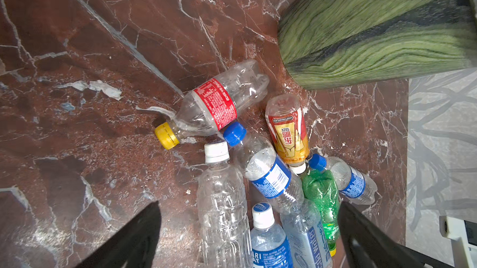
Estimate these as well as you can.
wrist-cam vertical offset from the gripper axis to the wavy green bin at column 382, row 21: 7.8 centimeters up
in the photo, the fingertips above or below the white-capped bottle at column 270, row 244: above
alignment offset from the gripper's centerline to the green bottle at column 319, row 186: 12.5 centimeters to the right, then 16.6 centimeters down
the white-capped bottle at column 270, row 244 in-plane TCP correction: 3.1 centimeters to the right, then 17.9 centimeters down
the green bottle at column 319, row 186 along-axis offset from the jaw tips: 16.5 centimeters
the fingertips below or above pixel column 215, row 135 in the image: below
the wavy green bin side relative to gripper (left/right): right
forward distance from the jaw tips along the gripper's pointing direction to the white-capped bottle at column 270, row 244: 8.4 centimeters
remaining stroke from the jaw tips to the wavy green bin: 17.6 centimeters
